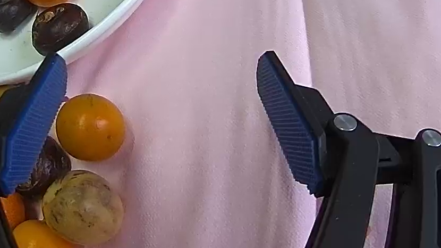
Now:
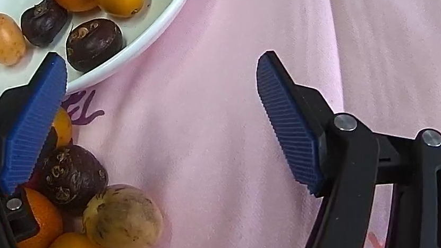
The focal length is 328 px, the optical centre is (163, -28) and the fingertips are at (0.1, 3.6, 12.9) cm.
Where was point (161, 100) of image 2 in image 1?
[125, 87]
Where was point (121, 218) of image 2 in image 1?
[76, 202]
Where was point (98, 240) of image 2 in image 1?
[54, 225]
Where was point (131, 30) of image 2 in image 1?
[97, 15]
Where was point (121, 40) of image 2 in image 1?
[87, 25]
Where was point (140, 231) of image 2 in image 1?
[96, 217]
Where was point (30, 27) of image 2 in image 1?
out of view
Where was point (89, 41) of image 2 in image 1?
[54, 25]
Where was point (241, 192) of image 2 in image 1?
[205, 183]
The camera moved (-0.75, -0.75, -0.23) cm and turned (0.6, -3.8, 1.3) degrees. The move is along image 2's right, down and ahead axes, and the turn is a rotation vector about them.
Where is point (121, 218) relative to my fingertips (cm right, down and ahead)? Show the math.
In image 1: (76, 202)
Lens distortion: too large to triangulate
Depth ~ 11.8 cm
Right of the camera ~ -1.9 cm
Down from the camera ~ 11.2 cm
From the fingertips = (right, down, depth) - fingertips = (-1.9, 11.2, 11.8) - (0.1, 3.6, 12.9) = (-2.0, 7.6, -1.1) cm
Between the fingers? no
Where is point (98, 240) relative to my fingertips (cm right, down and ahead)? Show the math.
In image 1: (54, 225)
Lens distortion: too large to triangulate
Depth ~ 11.3 cm
Right of the camera ~ -3.0 cm
Down from the camera ~ 12.5 cm
From the fingertips = (right, down, depth) - fingertips = (-3.0, 12.5, 11.3) - (0.1, 3.6, 12.9) = (-3.1, 8.9, -1.6) cm
Between the fingers? no
